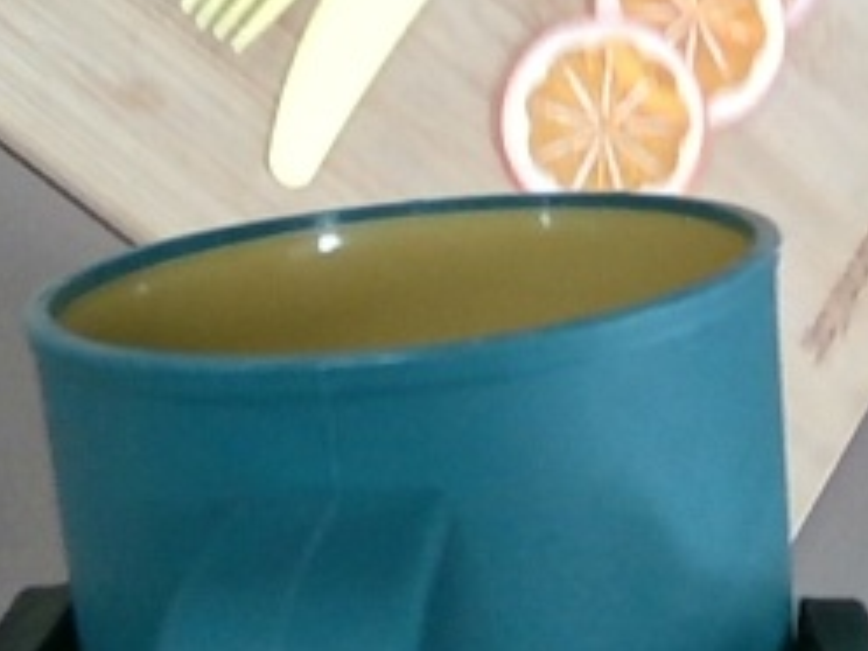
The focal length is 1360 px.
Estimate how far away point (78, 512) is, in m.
0.126
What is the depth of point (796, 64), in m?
0.397
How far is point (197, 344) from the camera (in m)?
0.165
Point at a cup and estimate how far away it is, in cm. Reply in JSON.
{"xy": [421, 474], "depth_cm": 11.2}
